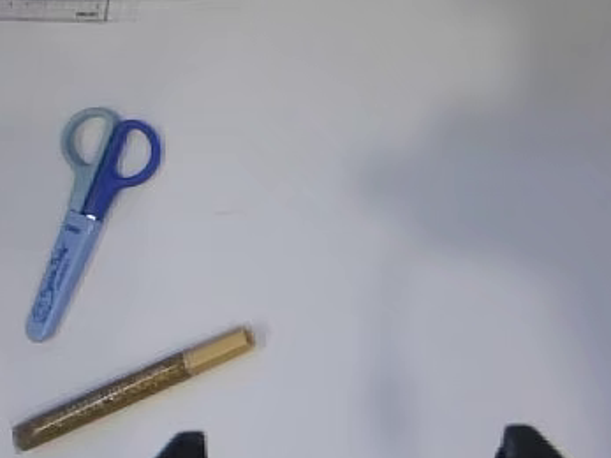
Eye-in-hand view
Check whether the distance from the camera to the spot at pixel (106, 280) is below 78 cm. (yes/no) Yes
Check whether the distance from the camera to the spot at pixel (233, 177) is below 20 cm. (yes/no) No
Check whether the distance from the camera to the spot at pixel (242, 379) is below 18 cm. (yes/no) No
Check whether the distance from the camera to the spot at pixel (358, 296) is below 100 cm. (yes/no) Yes
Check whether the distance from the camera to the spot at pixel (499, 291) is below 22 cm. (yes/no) No
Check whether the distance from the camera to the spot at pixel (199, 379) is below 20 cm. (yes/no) No
